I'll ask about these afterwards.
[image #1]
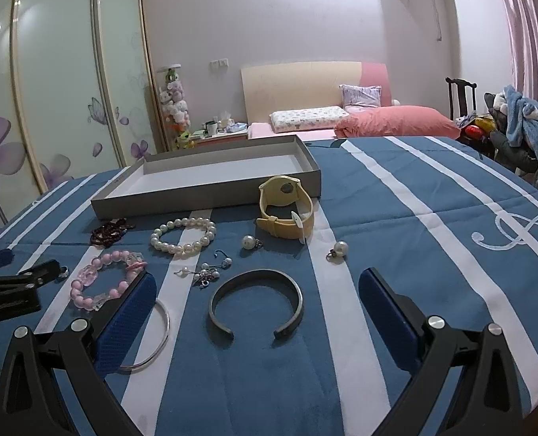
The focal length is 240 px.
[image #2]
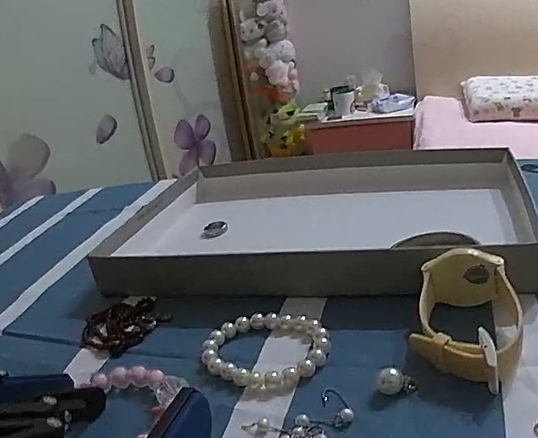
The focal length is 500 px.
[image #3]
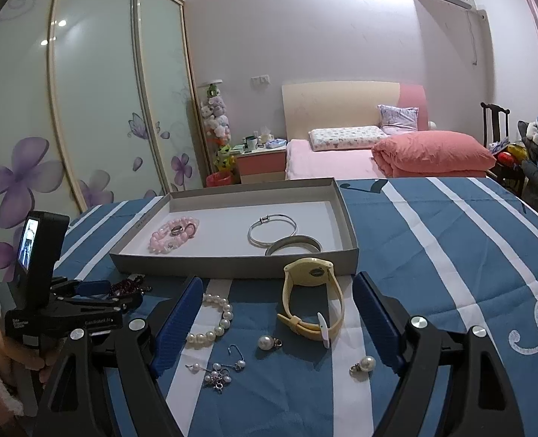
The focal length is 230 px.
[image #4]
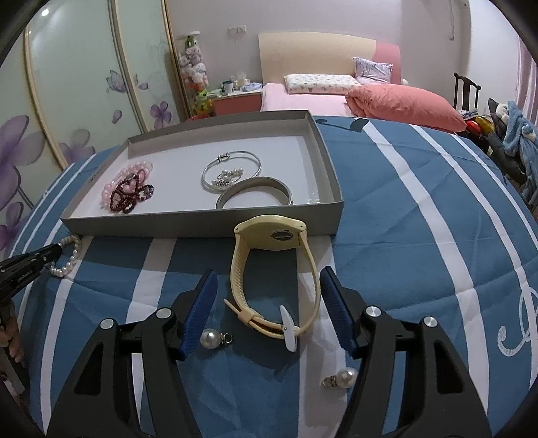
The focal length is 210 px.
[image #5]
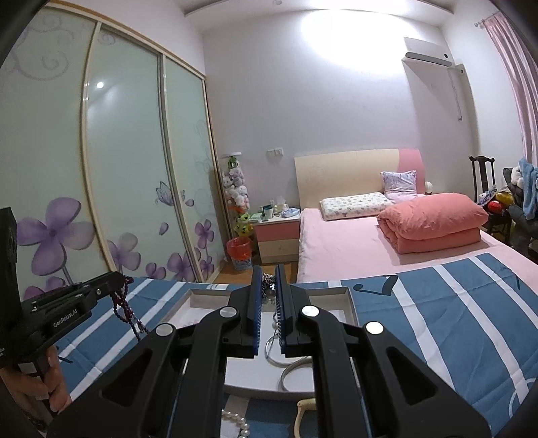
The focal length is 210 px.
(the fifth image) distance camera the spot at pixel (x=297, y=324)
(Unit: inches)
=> 2.9
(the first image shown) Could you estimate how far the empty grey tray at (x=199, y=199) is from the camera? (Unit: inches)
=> 11.4
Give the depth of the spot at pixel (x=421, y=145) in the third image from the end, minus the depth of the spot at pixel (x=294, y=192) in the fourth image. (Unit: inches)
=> 30.7
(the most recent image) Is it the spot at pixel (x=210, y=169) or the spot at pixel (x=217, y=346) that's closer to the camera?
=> spot at pixel (x=217, y=346)
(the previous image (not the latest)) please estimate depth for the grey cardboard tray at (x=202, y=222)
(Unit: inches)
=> 5.9
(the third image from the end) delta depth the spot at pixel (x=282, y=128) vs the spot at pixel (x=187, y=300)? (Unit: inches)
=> 81.1
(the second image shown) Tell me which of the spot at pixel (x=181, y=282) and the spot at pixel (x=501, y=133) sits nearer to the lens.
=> spot at pixel (x=181, y=282)
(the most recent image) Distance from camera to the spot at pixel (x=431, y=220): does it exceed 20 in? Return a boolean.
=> true
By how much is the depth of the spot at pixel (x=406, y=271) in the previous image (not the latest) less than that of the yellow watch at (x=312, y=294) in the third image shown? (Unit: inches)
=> 3.6
